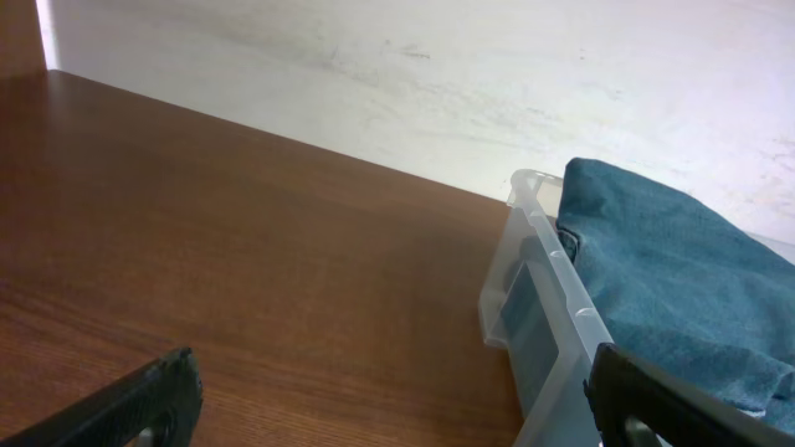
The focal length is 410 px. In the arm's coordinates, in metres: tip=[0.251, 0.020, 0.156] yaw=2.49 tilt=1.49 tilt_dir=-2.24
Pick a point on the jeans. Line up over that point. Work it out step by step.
Jeans: at (671, 286)
Spot straight below the gripper: below the image
Offset right in the image ≈ 0.209 m
Offset up in the image ≈ 0.152 m
Image right, in the arm's axes = (cos(yaw), sin(yaw)) = (cos(2.49), sin(2.49)) = (-0.795, 0.606)
Image up, in the arm's axes = (-sin(yaw), cos(yaw)) = (-0.606, -0.795)
Move = offset right × image right + offset up × image up = 0.209 × (-0.795, 0.606) + 0.152 × (-0.606, -0.795) = (-0.258, 0.006) m
New position = tip + move = (0.251, 0.020) + (-0.258, 0.006) = (-0.007, 0.026) m
Distance to move = √((-0.258)² + 0.006²) = 0.258 m
Lined up before the move (within 0.02 m)? 0.258 ≥ 0.02, so no
